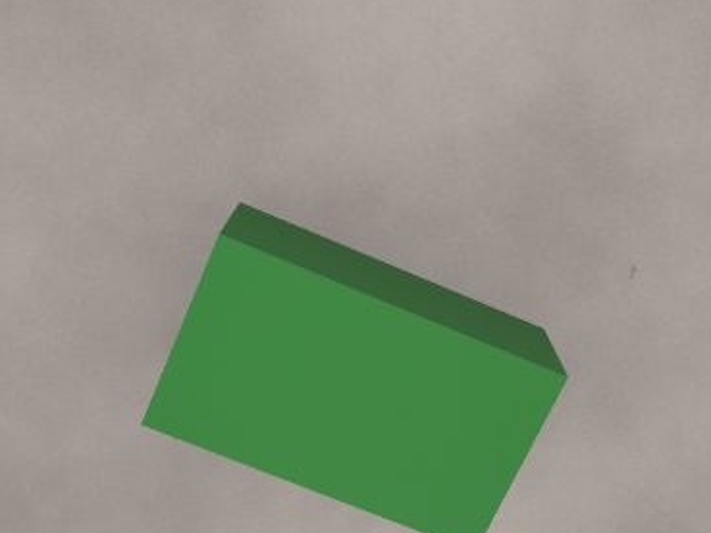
The actual distance between the block at (355, 380) and the spot at (237, 66) is close to 68 millimeters.
The actual distance between the spot at (517, 20) and the spot at (66, 85) is close to 93 millimeters.
The camera sees the spot at (66, 85) at a depth of 176 millimeters.
In camera coordinates, the block at (355, 380) has a depth of 168 millimeters.
From where the picture was taken, the spot at (517, 20) is about 170 millimeters away.
